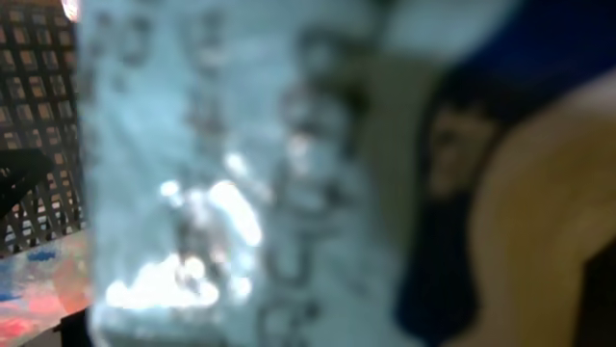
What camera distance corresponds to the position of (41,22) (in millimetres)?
419

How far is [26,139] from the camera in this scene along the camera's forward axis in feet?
1.43

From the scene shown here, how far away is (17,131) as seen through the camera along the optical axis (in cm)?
42.9

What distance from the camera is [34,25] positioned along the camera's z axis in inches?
16.29

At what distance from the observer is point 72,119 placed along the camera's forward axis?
46.3 cm

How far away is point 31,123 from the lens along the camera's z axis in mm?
436

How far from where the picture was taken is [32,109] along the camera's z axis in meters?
0.43
